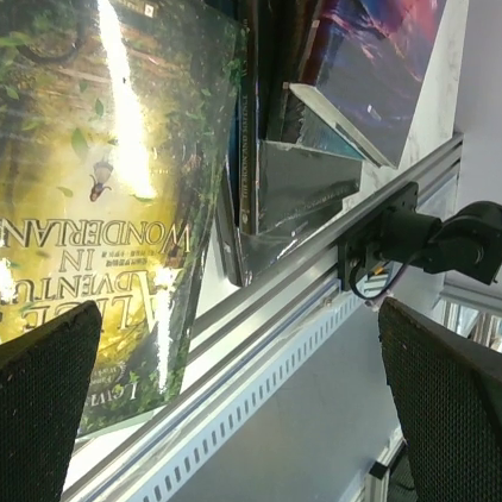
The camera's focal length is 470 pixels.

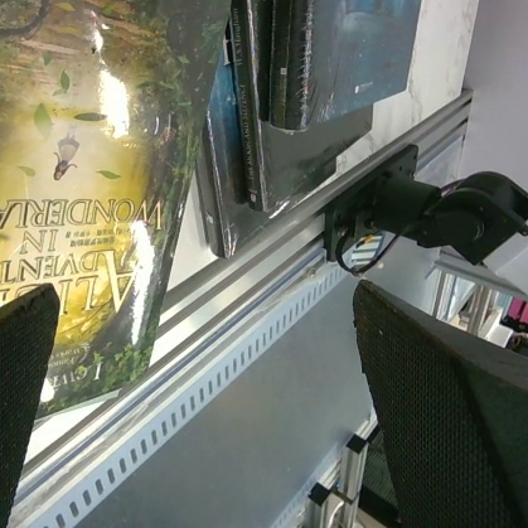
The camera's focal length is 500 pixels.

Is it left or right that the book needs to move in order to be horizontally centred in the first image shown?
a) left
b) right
b
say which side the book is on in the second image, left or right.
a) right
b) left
b
